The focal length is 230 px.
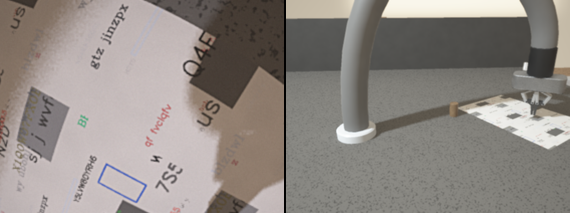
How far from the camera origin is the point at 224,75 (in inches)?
3.95

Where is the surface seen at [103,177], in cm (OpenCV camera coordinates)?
(-2.2, 3.8, 11.8)

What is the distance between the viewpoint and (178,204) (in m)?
0.11

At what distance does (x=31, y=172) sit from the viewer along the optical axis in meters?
0.13

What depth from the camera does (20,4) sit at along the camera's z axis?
0.368 ft

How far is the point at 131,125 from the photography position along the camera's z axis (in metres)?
0.11

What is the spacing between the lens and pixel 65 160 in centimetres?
12.1

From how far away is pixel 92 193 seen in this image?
12.1 cm

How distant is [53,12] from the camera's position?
110 mm

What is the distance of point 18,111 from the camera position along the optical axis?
122 mm
